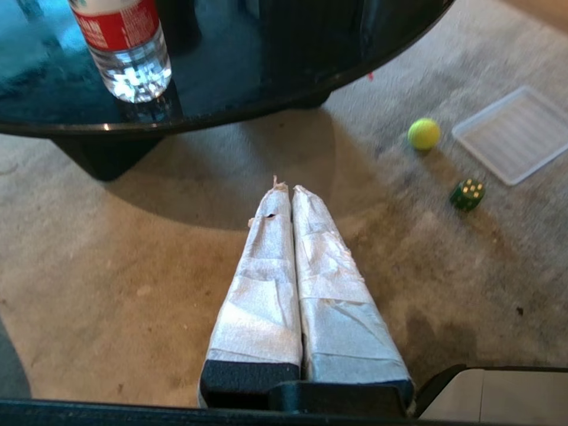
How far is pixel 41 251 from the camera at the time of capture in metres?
0.745

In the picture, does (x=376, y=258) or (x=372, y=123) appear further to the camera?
(x=372, y=123)

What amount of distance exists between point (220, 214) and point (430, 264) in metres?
0.437

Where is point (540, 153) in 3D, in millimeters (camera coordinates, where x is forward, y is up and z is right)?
(931, 137, 589)

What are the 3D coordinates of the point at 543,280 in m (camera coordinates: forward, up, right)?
(0.783, -0.133, 0.503)

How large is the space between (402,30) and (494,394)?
41.5cm

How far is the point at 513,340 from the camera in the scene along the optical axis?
2.378 ft

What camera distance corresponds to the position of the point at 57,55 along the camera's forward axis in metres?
0.385

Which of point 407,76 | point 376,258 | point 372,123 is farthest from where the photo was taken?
point 407,76

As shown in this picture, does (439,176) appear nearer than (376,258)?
No

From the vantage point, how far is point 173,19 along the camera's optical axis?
426 millimetres

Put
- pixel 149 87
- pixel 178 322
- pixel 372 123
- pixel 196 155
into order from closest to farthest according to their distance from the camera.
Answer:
pixel 149 87
pixel 178 322
pixel 196 155
pixel 372 123

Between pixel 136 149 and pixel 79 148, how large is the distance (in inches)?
5.73

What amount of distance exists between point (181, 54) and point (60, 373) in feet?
1.933

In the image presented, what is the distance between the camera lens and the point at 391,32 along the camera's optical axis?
0.429 m

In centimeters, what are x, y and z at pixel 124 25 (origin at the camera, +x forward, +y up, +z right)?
(28.2, 14.2, -12.1)

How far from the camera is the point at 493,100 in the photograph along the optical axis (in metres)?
1.008

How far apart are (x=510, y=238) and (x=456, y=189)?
147mm

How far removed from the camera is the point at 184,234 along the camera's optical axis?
781 mm

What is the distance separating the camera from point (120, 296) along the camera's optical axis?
0.713 m

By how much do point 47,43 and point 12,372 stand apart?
574 millimetres

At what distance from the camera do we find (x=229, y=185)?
843mm

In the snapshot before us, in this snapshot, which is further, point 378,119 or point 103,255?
point 378,119
